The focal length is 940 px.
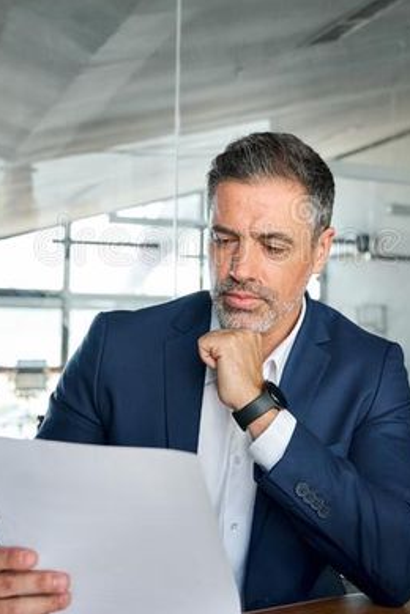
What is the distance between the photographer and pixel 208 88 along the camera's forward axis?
4336 millimetres

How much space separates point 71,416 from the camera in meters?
1.89

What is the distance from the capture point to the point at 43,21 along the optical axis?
3926 mm

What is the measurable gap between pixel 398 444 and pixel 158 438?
46 cm

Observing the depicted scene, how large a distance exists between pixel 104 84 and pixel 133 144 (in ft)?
0.95

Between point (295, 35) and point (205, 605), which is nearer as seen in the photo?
point (205, 605)

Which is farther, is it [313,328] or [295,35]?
[295,35]

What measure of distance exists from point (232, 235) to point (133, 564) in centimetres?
89

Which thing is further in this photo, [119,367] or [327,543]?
[119,367]

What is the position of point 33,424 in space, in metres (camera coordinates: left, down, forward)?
(0.70, 0.48, 3.91)

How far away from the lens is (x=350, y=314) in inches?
170

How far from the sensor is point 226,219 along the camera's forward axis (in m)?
1.94

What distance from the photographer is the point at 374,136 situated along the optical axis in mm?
4301

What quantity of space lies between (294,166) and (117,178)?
2258 mm

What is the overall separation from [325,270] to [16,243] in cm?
141

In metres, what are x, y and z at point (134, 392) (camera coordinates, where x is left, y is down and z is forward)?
(0.14, 0.17, 1.86)

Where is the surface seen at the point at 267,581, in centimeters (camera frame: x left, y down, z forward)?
(-11, 49, 171)

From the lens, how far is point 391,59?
14.2ft

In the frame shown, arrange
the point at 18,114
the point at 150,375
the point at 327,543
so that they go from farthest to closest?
the point at 18,114 → the point at 150,375 → the point at 327,543

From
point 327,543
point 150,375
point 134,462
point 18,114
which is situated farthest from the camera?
point 18,114

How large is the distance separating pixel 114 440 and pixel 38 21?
256 cm

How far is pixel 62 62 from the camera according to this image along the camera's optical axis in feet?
13.0

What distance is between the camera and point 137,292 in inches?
164
